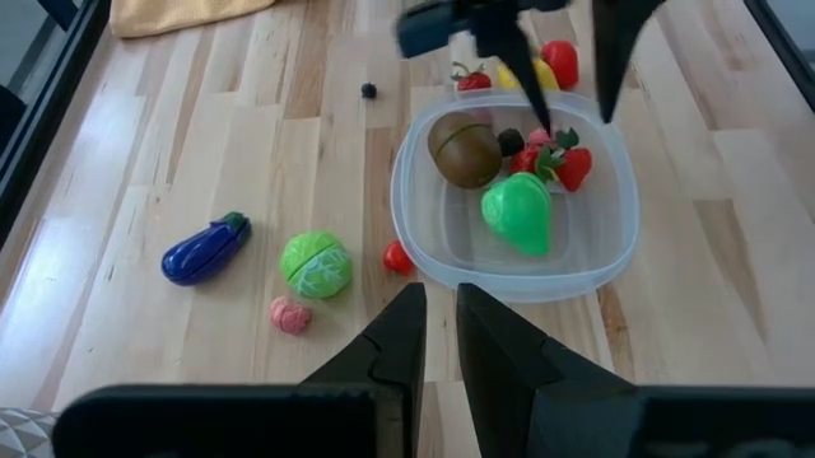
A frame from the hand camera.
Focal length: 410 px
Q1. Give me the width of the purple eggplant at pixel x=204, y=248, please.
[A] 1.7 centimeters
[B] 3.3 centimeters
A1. B

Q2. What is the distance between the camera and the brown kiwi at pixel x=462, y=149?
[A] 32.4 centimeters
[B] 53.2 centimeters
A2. A

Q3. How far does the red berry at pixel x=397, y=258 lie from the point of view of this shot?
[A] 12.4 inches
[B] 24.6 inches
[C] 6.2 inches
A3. A

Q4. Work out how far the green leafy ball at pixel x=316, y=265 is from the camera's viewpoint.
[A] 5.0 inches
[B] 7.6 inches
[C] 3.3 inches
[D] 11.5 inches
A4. D

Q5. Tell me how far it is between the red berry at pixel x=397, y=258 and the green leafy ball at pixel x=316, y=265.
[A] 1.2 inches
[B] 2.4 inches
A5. B

